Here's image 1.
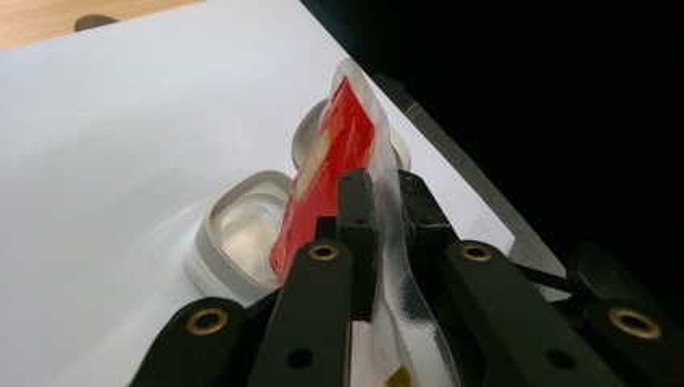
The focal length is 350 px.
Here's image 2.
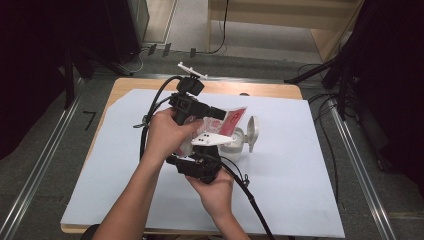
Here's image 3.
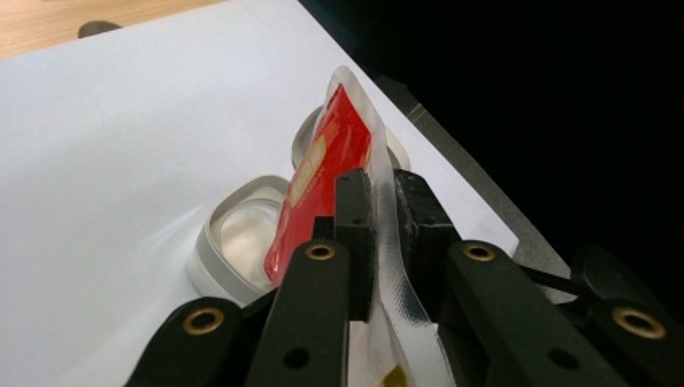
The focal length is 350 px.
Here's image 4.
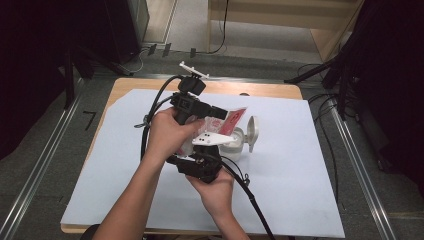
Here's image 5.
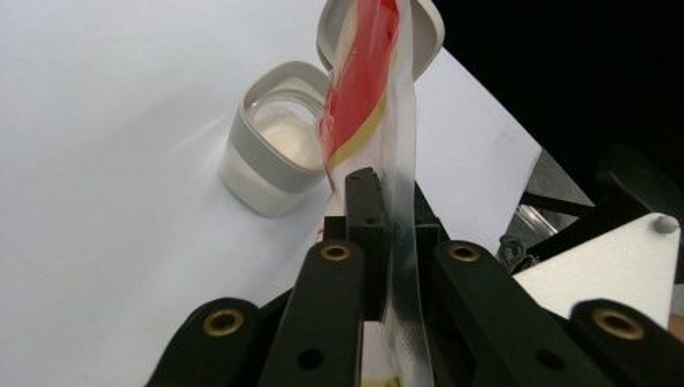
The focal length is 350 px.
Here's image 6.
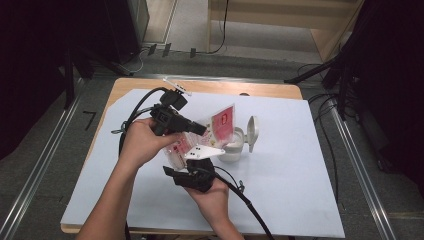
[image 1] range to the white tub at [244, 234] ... 32.2 cm
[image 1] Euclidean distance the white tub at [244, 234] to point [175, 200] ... 6.7 cm
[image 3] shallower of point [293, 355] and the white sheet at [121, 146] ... point [293, 355]
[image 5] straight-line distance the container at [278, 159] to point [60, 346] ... 17.8 cm
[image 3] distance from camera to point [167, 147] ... 32.4 cm
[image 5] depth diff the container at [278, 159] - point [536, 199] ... -109.4 cm
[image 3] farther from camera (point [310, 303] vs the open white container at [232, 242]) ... the open white container at [232, 242]
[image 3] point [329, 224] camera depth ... 9.6 cm
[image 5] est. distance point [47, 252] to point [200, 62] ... 19.6 cm
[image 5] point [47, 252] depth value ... 22.7 cm
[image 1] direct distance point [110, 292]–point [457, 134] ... 117.9 cm
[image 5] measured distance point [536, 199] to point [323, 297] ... 144.4 cm
